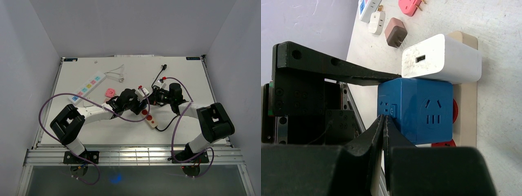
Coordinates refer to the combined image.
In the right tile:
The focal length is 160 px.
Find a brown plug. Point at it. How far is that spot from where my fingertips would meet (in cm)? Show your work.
Where the fingertips would meet: at (384, 118), depth ≈ 14.9 cm
Brown plug: at (395, 32), depth ≈ 31.3 cm
Ahead = object depth − fingertip depth = 31.3 − 14.9 = 16.4 cm
Right of the fingertips ≈ 1.5 cm
Down from the fingertips ≈ -15.0 cm
Total distance = √(ahead² + right² + down²) = √(16.4² + 1.5² + (-15.0)²) = 22.3 cm
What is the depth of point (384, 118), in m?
0.134
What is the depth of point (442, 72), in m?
0.128
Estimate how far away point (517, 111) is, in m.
0.152
